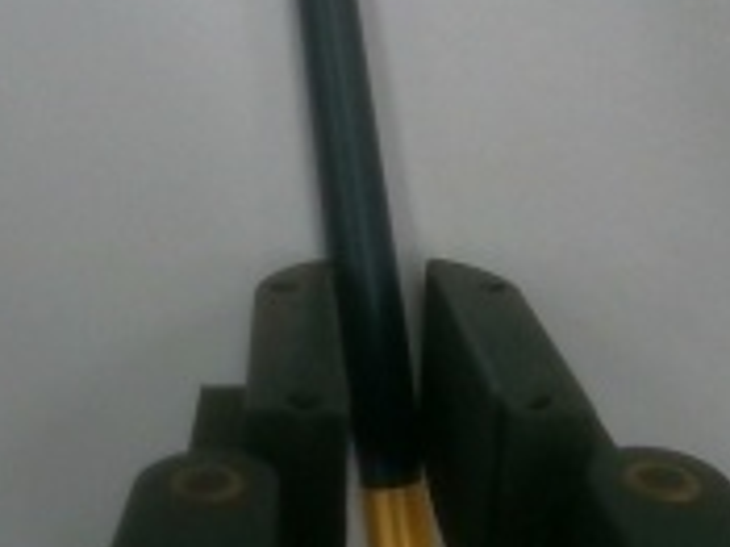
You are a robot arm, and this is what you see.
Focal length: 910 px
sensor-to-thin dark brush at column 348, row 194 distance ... 98 millimetres
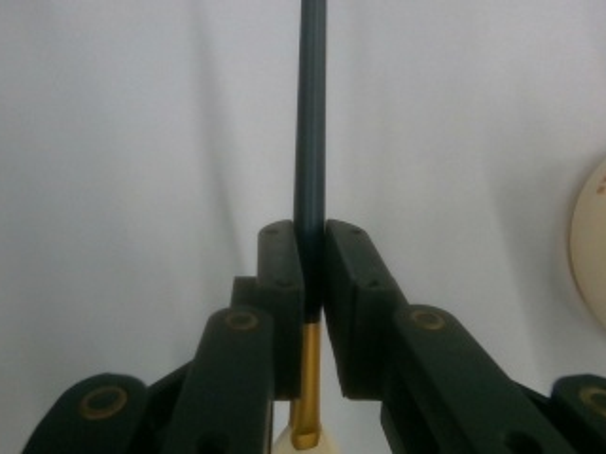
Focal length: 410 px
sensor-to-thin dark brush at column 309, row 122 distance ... 92 millimetres
